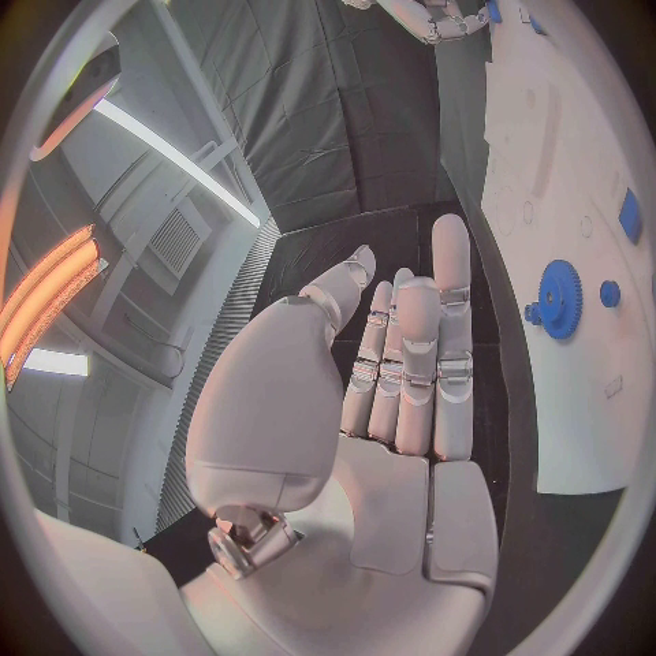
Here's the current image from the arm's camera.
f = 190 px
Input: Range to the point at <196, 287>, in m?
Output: 1.64 m.
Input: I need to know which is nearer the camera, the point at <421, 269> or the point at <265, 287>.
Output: The point at <421, 269>.
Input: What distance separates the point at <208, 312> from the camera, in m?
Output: 1.50 m.
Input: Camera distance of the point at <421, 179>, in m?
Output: 0.91 m.
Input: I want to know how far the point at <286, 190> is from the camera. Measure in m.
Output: 1.24 m.
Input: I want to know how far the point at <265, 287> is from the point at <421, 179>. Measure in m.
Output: 1.18 m.
